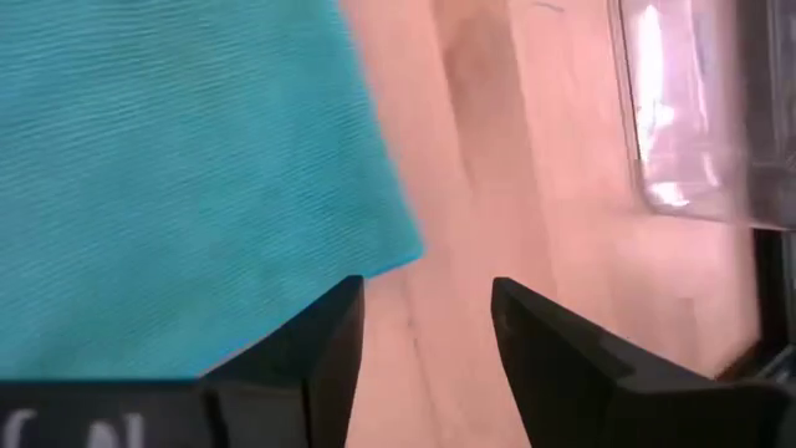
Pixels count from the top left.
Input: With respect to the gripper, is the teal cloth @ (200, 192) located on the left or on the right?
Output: left
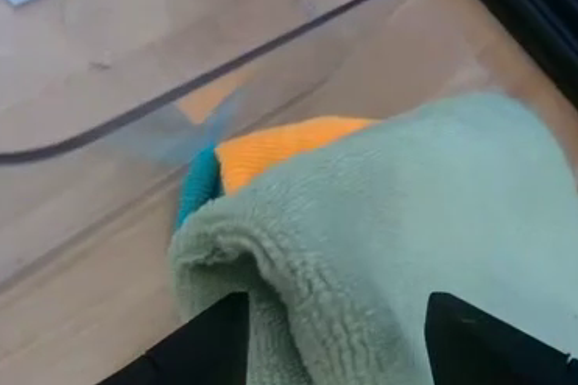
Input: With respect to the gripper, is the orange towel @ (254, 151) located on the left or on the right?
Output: left
